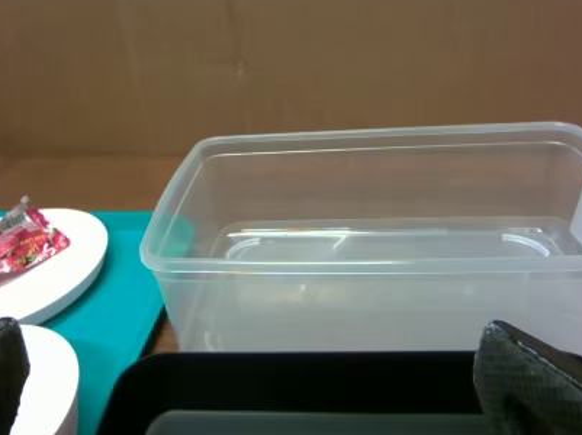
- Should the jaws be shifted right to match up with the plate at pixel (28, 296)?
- no
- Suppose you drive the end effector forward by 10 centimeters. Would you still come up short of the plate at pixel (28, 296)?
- yes
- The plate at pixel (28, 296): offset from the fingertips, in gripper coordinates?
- 19.1 centimeters left, then 19.4 centimeters down, then 24.9 centimeters forward
